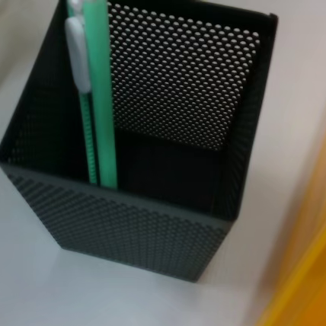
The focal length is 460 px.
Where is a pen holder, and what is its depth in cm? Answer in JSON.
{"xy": [119, 221], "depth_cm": 15.7}
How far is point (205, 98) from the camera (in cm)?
20.0
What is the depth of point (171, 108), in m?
0.215
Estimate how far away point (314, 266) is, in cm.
13.5
